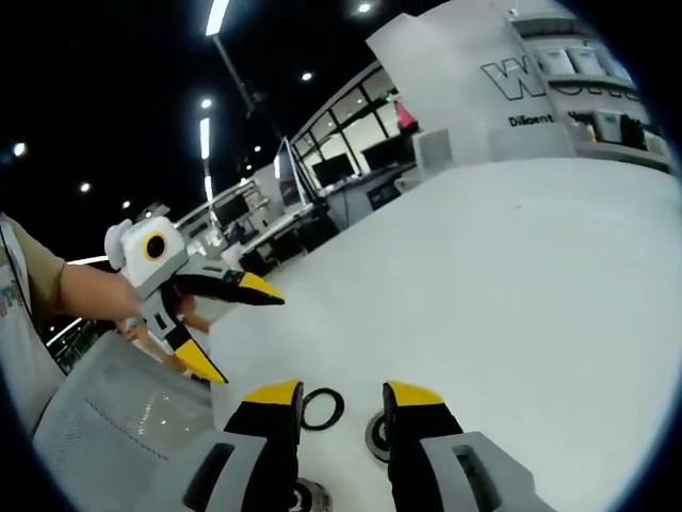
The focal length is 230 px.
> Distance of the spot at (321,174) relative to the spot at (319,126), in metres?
approx. 1.92 m
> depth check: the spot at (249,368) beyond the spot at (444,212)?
no
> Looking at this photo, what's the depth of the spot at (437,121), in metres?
approx. 1.66 m
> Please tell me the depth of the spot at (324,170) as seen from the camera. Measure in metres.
approx. 2.28 m
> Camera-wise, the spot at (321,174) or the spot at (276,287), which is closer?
the spot at (276,287)
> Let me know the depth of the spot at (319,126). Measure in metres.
approx. 3.41 m
